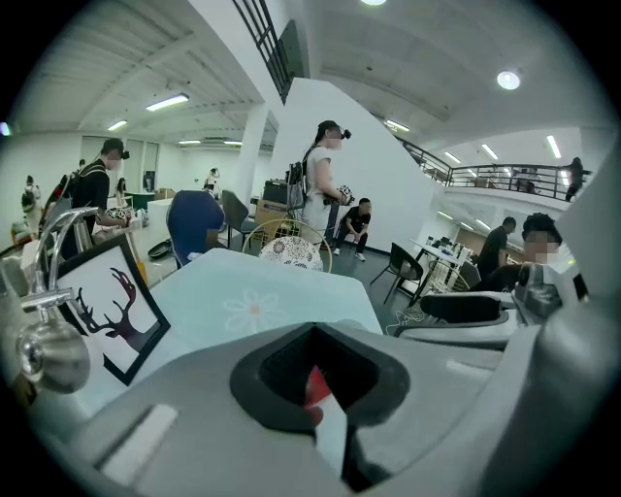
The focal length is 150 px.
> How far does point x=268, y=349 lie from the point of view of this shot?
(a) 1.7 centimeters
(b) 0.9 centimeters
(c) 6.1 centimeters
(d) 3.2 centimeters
(c)
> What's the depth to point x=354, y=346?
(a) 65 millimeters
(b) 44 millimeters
(a)
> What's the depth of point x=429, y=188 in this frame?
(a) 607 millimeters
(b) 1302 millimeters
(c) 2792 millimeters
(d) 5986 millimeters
(c)
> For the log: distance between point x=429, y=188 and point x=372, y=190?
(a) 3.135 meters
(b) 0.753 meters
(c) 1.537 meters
(c)
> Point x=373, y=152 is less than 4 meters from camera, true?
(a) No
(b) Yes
(b)
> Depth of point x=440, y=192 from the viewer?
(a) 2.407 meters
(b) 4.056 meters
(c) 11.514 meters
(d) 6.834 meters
(b)
